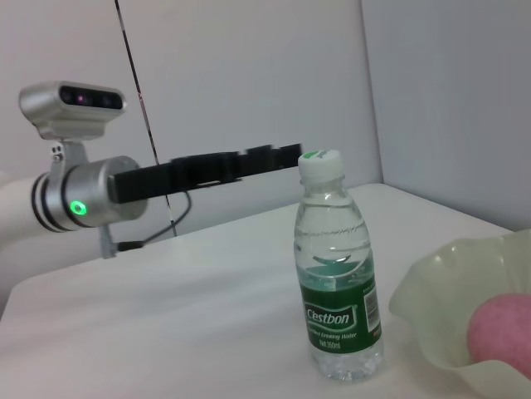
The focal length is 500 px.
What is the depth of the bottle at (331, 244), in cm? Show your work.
True size ~ 18.0 cm
Edges: (319, 150), (350, 380)
Size in the image = sqrt((350 - 319)**2 + (380 - 150)**2) = 232 px
Distance = focal length * true size / size in the image = 500 * 18.0 / 232 = 38.8 cm
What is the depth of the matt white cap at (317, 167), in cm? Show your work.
True size ~ 3.0 cm
Edges: (300, 170), (341, 163)
Size in the image = sqrt((341 - 300)**2 + (170 - 163)**2) = 42 px
Distance = focal length * true size / size in the image = 500 * 3.0 / 42 = 35.7 cm
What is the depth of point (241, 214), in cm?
84.0
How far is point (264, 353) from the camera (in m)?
0.45
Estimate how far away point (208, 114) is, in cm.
78.1
